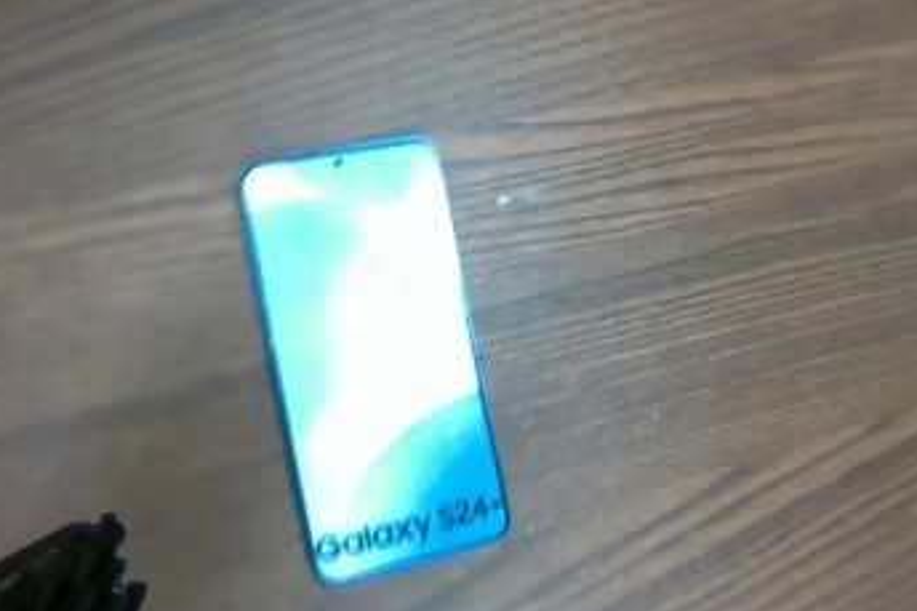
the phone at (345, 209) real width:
3in
